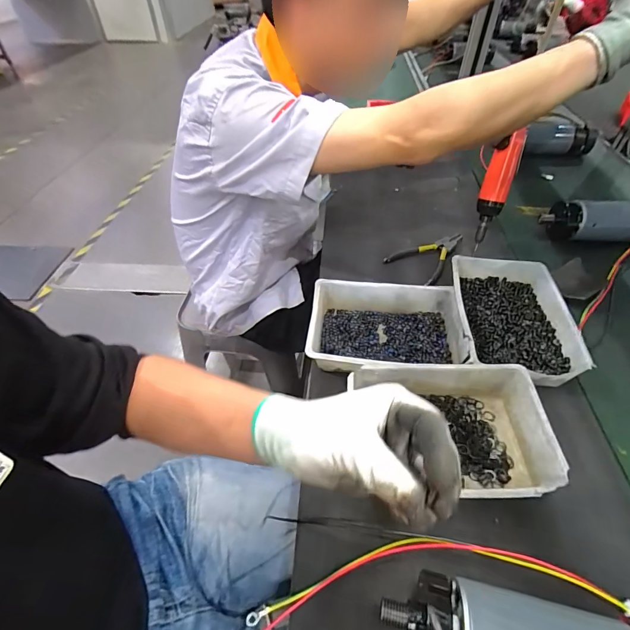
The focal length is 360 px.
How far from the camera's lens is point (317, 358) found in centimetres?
43.9

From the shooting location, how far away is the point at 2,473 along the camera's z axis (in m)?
0.25

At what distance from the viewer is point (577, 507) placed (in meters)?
0.37

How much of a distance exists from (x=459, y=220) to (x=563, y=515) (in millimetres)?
547

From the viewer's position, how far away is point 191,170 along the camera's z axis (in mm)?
586

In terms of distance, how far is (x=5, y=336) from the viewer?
271 millimetres

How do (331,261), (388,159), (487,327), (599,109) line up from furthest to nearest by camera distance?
1. (599,109)
2. (331,261)
3. (487,327)
4. (388,159)

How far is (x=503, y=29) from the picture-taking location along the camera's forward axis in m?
1.98

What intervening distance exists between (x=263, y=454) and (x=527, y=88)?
17.53 inches

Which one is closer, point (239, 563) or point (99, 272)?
point (239, 563)

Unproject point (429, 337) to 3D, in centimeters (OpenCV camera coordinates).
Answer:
(16.4, 3.2, 51.6)

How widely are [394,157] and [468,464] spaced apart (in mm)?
366

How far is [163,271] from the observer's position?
1.81 metres

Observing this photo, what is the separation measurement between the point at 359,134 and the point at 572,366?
0.38 metres

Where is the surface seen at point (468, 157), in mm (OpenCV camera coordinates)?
(376, -386, 884)

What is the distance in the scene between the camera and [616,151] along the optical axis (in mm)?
949

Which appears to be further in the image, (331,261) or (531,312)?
(331,261)

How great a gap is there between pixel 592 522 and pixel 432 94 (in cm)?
48.3

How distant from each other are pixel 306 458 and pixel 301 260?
24.19 inches

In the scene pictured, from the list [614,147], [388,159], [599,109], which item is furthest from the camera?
[599,109]

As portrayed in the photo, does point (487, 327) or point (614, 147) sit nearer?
point (487, 327)

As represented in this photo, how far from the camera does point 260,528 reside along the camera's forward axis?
49.0 cm

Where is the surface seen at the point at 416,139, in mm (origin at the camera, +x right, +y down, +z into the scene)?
(117, -202, 414)
